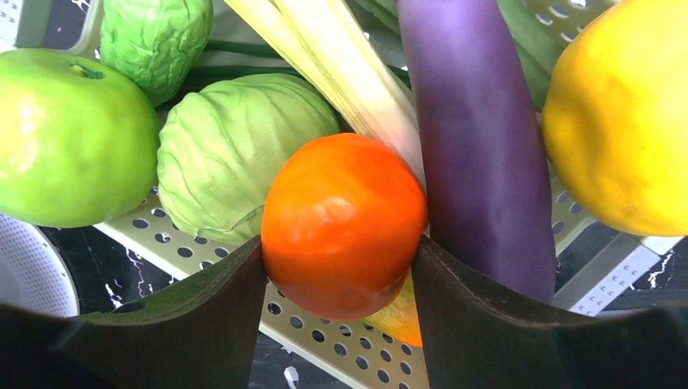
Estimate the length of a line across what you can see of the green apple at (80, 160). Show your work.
True size: about 7.7 cm
Edge pixels: (80, 57), (80, 227)
Apparent size = 227 - 57 = 170 px
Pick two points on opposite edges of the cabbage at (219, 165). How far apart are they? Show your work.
True size: about 8.8 cm
Edge pixels: (174, 223), (290, 75)
Apparent size = sqrt((290 - 174)^2 + (223 - 75)^2) = 188 px
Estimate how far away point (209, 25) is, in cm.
15.8
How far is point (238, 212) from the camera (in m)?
0.149
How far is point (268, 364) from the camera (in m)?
0.310
